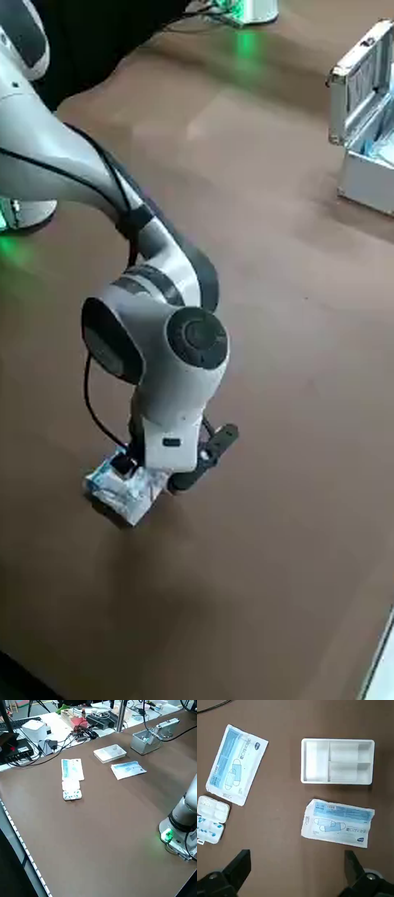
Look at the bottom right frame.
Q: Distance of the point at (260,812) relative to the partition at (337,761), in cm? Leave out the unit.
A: 32.9
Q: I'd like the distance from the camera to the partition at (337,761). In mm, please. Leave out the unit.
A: 539
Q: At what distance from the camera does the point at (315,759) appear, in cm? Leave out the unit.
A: 54.8
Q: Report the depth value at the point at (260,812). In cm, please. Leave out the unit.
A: 58.6
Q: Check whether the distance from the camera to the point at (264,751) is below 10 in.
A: nope
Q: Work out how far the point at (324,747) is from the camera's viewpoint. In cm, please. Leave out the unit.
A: 54.0
